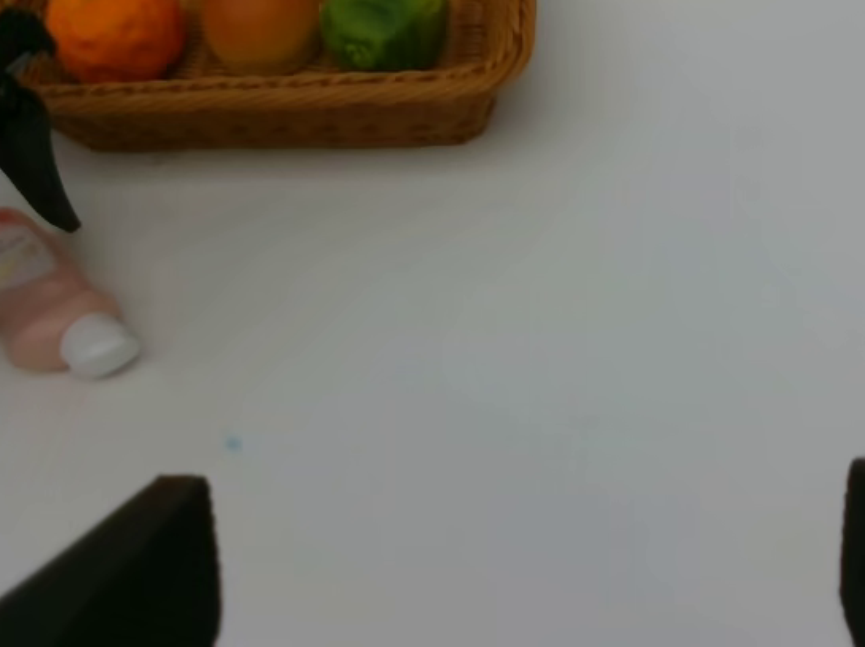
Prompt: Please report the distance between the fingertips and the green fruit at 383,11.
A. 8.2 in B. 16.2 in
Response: B. 16.2 in

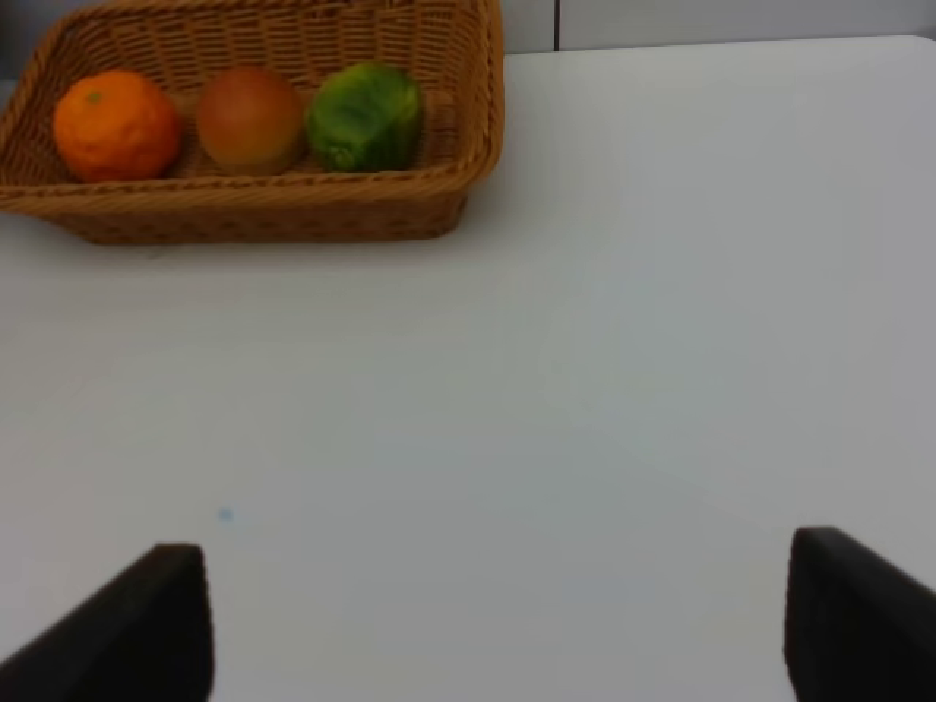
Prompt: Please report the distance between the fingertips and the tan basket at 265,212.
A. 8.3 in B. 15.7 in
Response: B. 15.7 in

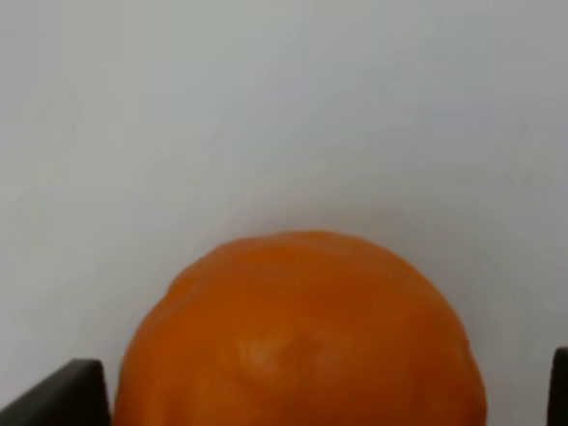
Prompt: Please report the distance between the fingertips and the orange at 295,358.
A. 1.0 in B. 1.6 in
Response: B. 1.6 in

